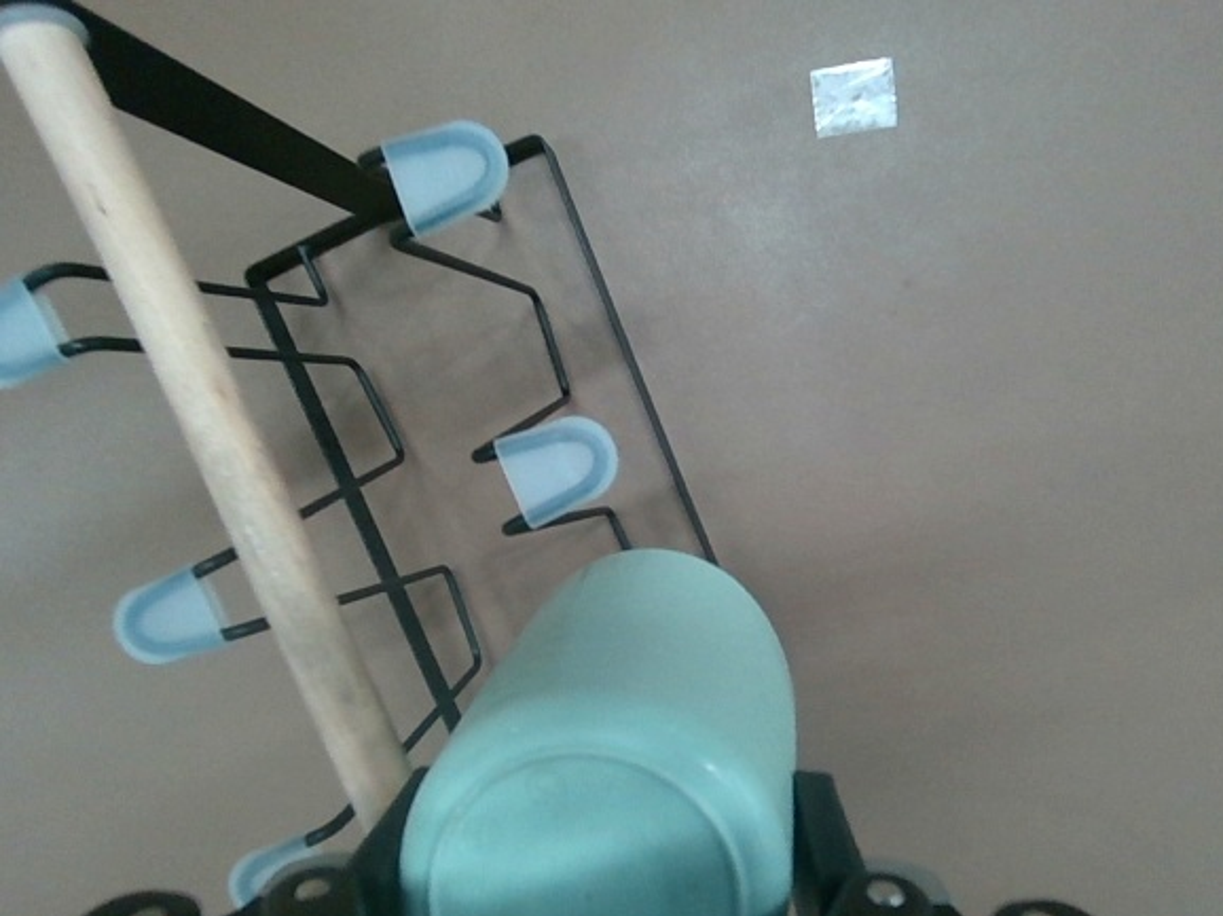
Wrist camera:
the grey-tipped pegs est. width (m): 0.025
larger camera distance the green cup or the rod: rod
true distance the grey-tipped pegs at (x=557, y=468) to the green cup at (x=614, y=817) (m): 0.088
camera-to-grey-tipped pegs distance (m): 0.179
